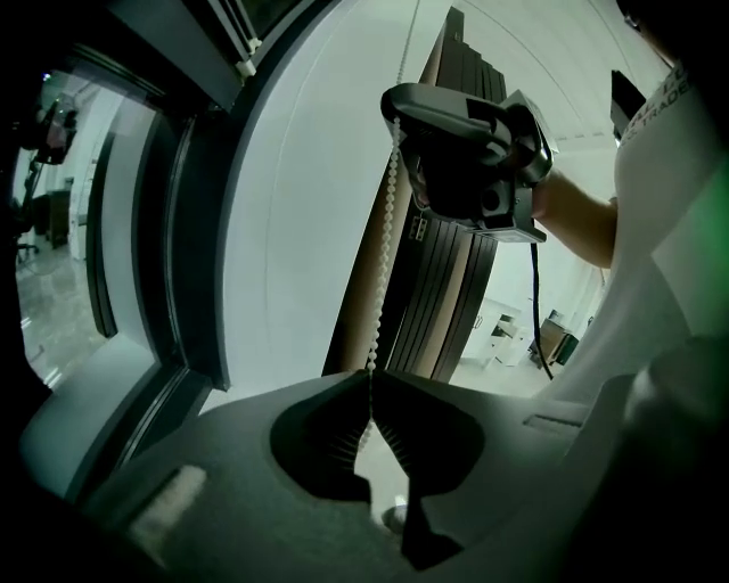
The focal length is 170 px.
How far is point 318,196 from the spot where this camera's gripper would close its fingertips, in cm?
27.9

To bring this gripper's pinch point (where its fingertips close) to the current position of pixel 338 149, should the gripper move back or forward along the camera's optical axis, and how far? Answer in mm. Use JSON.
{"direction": "forward", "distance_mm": 133}

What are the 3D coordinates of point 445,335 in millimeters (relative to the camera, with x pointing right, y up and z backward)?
(314, -184, -633)

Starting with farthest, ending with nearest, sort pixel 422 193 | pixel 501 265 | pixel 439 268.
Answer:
1. pixel 501 265
2. pixel 439 268
3. pixel 422 193

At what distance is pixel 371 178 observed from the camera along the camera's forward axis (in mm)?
276

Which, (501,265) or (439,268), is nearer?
(439,268)

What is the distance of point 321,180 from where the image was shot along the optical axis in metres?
0.259

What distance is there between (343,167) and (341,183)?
28mm

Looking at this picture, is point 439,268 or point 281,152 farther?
point 439,268

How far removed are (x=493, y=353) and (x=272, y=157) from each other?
231.9cm

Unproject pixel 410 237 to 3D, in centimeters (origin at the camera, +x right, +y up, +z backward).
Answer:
(10.0, 11.6, -37.2)

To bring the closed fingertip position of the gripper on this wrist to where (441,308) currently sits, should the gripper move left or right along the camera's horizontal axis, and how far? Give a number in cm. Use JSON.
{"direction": "right", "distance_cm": 26.0}

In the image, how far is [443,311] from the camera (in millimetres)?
592

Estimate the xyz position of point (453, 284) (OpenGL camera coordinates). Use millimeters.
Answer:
(305, 17, -562)

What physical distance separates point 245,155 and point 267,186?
2.80 inches

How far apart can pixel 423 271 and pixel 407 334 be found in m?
0.230

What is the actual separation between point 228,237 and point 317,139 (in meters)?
0.230

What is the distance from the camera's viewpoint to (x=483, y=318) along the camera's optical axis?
1.323 metres

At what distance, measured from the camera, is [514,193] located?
109 mm

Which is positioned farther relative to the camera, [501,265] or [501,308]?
[501,265]

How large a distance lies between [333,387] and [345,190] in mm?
296

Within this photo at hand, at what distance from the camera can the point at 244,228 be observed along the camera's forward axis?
257mm

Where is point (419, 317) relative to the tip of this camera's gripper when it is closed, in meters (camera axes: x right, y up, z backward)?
(0.178, -0.045, -0.470)

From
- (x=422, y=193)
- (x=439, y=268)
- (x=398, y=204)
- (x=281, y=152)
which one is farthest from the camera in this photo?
(x=439, y=268)

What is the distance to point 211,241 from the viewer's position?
232mm

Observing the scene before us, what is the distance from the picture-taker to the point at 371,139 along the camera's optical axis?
0.806ft

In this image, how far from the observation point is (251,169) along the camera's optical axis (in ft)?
0.737
